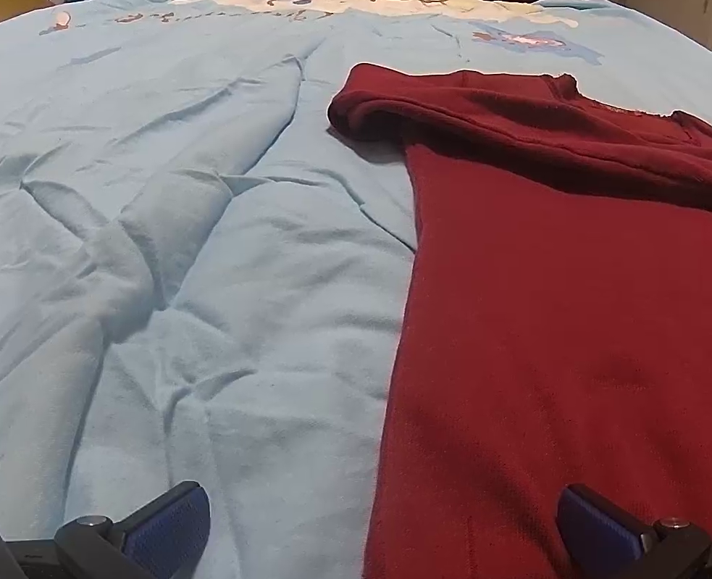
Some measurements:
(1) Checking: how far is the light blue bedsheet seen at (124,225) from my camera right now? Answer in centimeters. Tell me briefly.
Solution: The camera is separated from the light blue bedsheet seen at (124,225) by 18.9 cm.
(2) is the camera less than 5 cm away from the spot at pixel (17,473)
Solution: Nope
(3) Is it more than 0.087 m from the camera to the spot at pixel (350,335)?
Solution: Yep
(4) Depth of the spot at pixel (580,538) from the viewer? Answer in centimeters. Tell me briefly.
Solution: The depth of the spot at pixel (580,538) is 11.1 cm.
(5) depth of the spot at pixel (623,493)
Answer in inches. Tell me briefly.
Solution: The distance between the lens and the spot at pixel (623,493) is 5.4 in.
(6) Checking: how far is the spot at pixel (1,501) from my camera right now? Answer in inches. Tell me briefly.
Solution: From the viewpoint of this photo, the spot at pixel (1,501) is 4.7 in away.
